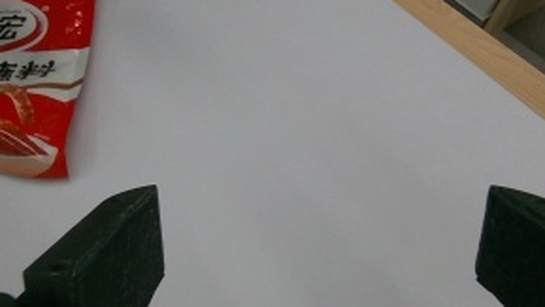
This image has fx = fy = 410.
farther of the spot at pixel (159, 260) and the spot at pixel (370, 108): The spot at pixel (370, 108)
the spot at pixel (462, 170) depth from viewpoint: 311 millimeters
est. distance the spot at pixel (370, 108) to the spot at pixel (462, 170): 88 millimeters
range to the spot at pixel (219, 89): 335 millimeters
